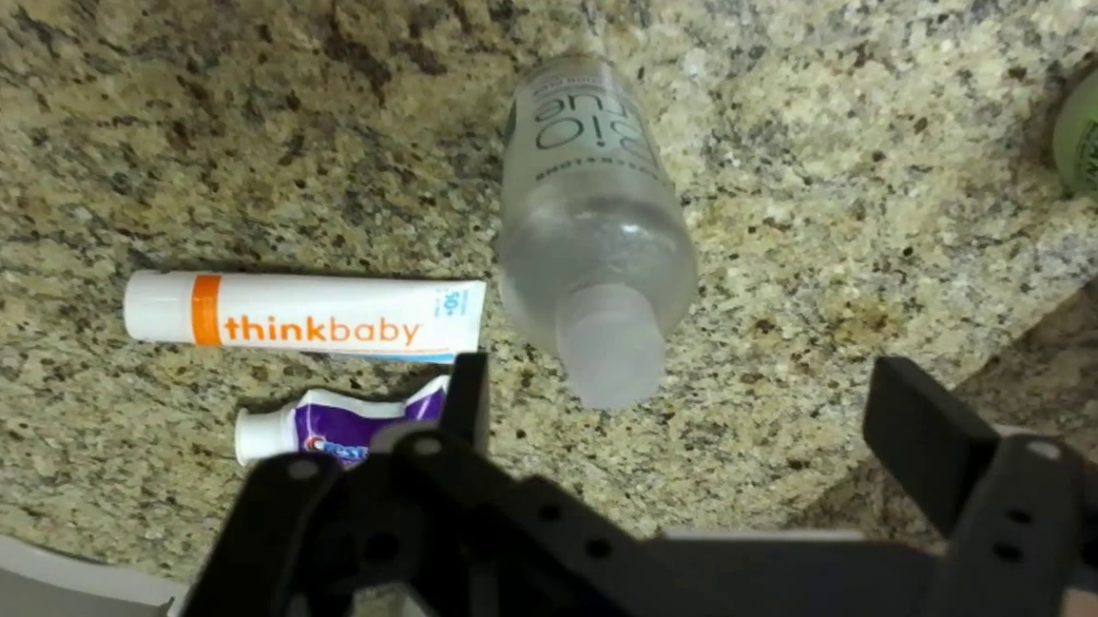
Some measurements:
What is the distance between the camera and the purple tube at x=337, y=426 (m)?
It's about 0.378 m away.
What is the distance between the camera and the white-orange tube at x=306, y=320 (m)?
It's about 0.329 m away.
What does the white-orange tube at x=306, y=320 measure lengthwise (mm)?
About 161 mm.
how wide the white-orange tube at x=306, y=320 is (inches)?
Looks like 1.5 in.
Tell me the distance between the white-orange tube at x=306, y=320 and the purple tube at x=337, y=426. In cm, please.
About 7.6 cm apart.
